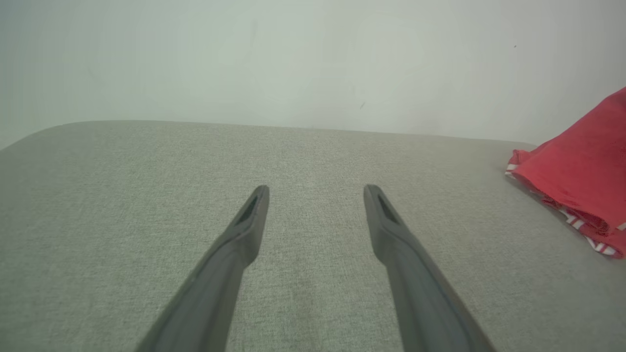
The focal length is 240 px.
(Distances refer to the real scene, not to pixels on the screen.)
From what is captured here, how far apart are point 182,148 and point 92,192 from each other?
106mm

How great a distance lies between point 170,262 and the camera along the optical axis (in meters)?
0.173

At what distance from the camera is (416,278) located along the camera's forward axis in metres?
0.067

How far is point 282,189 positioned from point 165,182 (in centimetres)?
11.8

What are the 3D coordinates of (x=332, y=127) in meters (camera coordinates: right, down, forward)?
(0.051, -0.154, 0.621)

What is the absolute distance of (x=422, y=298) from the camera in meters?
0.063

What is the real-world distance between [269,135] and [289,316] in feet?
0.879

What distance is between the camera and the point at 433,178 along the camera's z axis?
0.323 meters

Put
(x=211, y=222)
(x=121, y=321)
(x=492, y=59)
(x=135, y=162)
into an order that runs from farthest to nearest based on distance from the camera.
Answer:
1. (x=492, y=59)
2. (x=135, y=162)
3. (x=211, y=222)
4. (x=121, y=321)

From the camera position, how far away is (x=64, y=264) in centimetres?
16.1

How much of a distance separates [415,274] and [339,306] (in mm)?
119

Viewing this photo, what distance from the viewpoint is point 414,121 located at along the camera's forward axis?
65.7cm

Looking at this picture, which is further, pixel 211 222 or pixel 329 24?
pixel 329 24

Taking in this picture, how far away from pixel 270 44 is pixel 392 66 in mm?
287

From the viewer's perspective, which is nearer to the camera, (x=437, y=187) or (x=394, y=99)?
(x=437, y=187)

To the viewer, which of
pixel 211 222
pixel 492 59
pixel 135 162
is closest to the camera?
pixel 211 222

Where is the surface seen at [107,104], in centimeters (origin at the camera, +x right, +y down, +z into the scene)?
(-43.0, -17.3, 48.1)

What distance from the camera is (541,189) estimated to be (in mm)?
316

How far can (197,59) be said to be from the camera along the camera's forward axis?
47.1cm

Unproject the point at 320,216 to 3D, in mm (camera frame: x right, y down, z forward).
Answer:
(7, 29, 230)

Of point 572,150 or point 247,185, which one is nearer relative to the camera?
point 247,185

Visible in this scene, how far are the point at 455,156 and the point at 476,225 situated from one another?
0.187 metres

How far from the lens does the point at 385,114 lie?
62.9 centimetres
